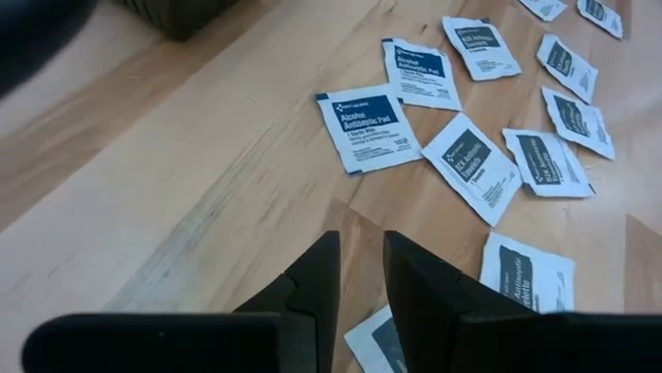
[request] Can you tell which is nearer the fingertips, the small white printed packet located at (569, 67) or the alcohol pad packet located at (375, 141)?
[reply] The alcohol pad packet.
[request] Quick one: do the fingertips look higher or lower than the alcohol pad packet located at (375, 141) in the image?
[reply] Lower.
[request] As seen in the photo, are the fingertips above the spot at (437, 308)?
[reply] Yes.
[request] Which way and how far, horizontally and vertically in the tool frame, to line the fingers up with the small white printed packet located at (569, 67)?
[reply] 0.185 m to the right, then 0.056 m up.
